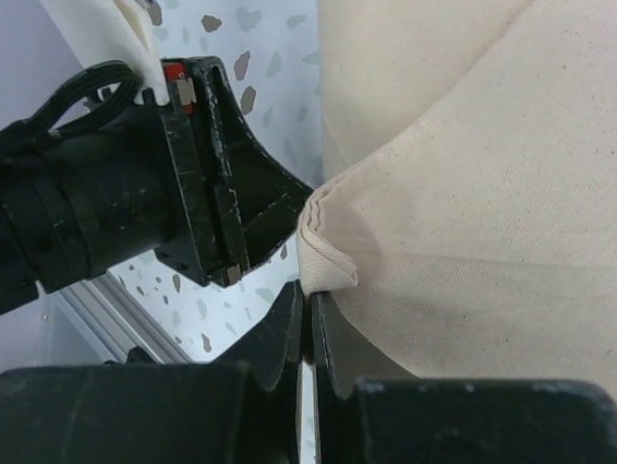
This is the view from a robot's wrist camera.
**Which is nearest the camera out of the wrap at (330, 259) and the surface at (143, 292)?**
The wrap at (330, 259)

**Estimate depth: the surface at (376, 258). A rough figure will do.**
20 centimeters

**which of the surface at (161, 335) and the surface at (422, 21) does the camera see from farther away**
The surface at (161, 335)

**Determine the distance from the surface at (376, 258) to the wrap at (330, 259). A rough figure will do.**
6 centimeters

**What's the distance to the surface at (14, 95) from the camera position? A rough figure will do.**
40 centimeters

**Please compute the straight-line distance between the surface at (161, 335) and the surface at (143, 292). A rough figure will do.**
5 centimeters

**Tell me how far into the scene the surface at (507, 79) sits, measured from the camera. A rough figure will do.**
18 centimeters

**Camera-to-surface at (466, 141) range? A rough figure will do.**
19 centimeters

